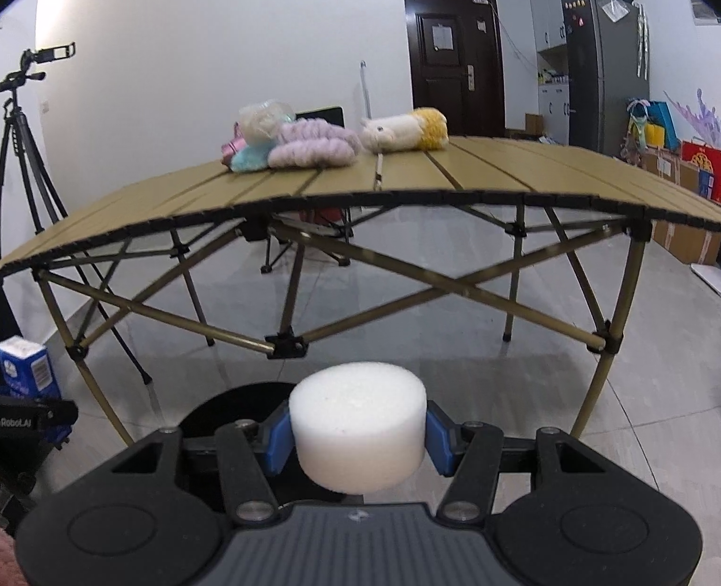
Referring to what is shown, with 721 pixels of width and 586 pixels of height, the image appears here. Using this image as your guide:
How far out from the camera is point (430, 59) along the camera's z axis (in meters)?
3.29

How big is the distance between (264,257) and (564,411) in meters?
1.25

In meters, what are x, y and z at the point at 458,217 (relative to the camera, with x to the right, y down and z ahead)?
(0.502, -0.394, 1.742)

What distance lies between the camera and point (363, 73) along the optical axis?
159.4 centimetres

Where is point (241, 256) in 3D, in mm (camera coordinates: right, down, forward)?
(-528, -169, 1507)

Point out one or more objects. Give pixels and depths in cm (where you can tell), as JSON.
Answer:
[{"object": "bin", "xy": [238, 407], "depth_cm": 39.1}, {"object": "tissue pack", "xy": [28, 367]}, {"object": "tripod", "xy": [16, 140]}, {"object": "white foam cylinder", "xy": [358, 428], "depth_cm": 10.0}]

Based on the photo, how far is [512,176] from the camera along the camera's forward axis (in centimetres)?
27.9

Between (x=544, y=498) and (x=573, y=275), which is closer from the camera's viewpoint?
(x=544, y=498)

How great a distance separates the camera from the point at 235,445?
0.260 feet

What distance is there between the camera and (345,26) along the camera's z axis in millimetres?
1462

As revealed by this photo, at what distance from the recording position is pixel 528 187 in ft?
0.78

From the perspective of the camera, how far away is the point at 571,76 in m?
2.15

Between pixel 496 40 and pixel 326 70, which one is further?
pixel 496 40

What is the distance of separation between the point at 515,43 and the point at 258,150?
430.4 centimetres

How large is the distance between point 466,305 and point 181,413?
32.46 inches

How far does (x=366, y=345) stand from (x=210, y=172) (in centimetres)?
55.5

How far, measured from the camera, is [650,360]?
694 mm

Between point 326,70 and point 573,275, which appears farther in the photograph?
point 326,70
